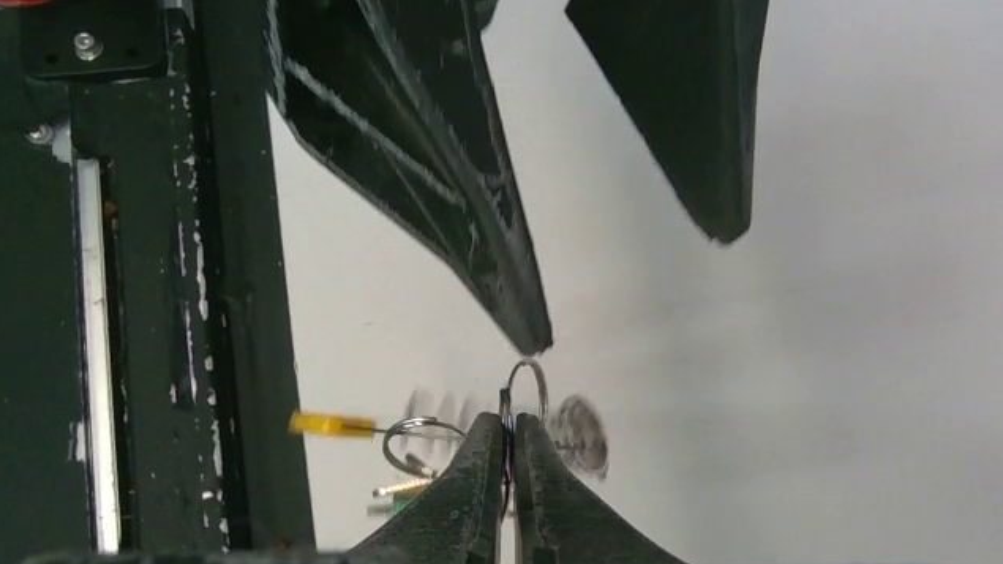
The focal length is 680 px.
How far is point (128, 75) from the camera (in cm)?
36.2
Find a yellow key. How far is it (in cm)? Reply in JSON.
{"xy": [321, 424], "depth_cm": 34.2}
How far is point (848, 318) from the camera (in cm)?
38.9
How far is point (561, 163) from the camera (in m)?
0.388
